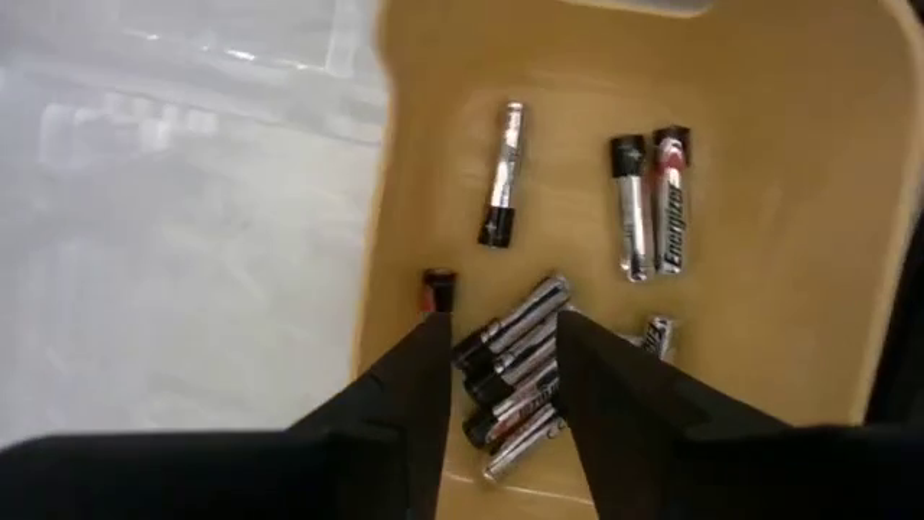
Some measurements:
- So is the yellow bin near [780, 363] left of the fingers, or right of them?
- Right, that's it.
